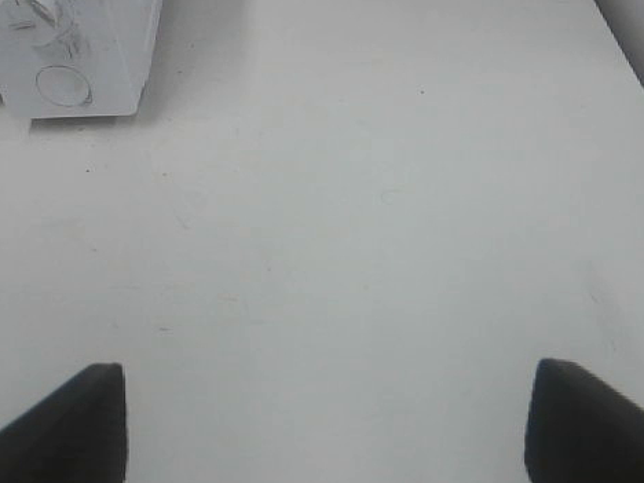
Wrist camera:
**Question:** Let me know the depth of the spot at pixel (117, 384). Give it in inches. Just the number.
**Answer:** 4.6

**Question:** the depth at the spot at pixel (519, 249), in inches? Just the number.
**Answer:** 17.8

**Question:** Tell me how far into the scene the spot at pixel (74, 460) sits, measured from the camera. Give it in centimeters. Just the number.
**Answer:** 9.7

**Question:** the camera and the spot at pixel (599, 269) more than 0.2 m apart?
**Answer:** Yes

